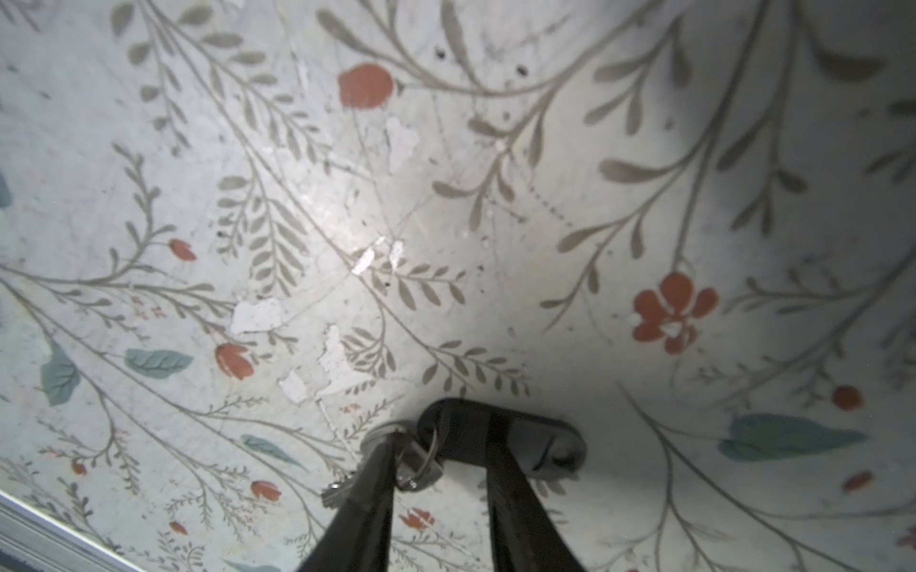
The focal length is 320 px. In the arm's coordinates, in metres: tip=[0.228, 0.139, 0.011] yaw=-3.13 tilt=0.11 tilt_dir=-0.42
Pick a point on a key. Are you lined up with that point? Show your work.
Key: at (416, 462)
Where the gripper would land: (437, 459)
Error right in the picture ≈ -0.006 m
Error up in the picture ≈ -0.001 m
Picture right, in the arm's axes = (cos(yaw), sin(yaw)) = (cos(-3.13), sin(-3.13)) = (-1.000, -0.012)
Picture up, in the arm's axes = (-sin(yaw), cos(yaw)) = (0.012, -1.000)
Move = error right × picture right + error up × picture up = -0.006 × (-1.000, -0.012) + (-0.001) × (0.012, -1.000) = (0.006, 0.001) m
New position = tip + move = (0.228, 0.139) + (0.006, 0.001) = (0.234, 0.140) m
Length of the move = √(0.006² + 0.001²) = 0.006 m
Lined up (within 0.02 m)? 0.006 < 0.02, so yes
